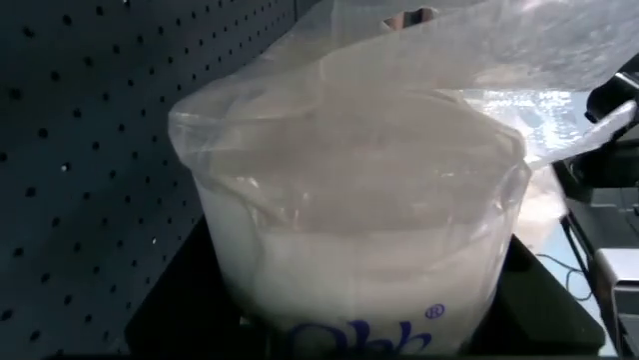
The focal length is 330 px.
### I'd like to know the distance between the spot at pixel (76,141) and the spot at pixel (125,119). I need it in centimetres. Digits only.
4.6

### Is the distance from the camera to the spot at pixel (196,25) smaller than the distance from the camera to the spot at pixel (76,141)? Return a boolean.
false

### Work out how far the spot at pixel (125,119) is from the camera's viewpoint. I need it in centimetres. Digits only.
27.1

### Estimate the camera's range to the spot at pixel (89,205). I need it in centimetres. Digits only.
24.6

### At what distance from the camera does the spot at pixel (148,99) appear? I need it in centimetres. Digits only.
29.2

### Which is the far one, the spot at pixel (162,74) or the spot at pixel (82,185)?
spot at pixel (162,74)

